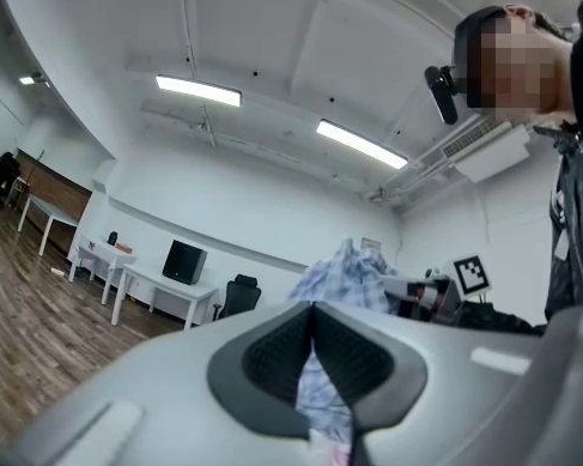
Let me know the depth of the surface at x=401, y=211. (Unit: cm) 338.2 cm
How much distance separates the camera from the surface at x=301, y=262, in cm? 295.0 cm
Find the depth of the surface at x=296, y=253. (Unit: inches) 116.6 in
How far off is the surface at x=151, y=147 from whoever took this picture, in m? 2.798 m
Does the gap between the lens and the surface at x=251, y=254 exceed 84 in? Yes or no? Yes
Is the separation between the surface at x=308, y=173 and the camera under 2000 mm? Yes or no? No
